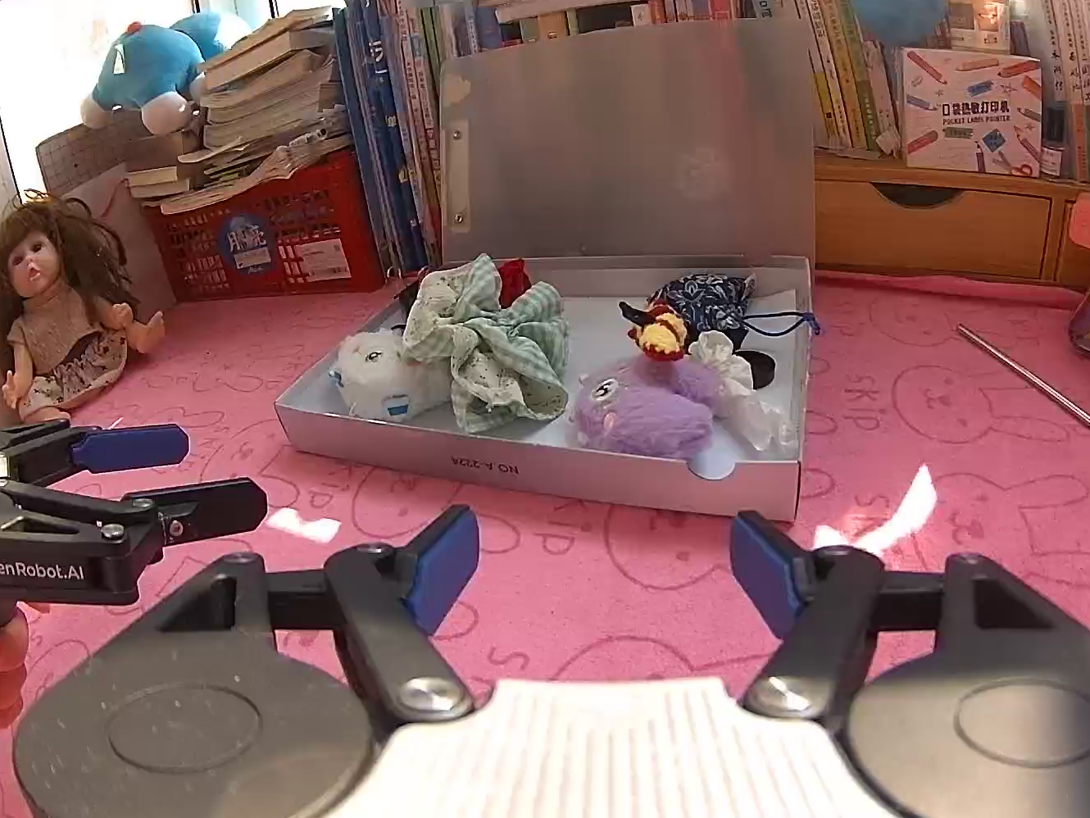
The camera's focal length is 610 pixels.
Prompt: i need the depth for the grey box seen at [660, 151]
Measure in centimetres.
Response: approximately 44.4 centimetres

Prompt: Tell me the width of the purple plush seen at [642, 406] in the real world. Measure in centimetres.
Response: approximately 6.8 centimetres

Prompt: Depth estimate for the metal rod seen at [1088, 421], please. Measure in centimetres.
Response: approximately 26.7 centimetres

